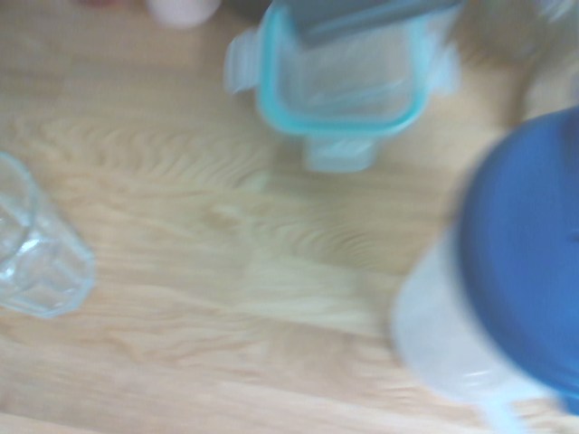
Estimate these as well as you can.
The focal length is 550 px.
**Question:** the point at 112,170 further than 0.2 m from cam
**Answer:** yes

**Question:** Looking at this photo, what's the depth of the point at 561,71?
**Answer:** 47 cm

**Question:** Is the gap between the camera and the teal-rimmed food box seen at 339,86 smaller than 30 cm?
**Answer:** no

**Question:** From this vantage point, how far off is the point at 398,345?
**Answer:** 41 cm

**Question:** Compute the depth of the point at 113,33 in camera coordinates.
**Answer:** 51 cm

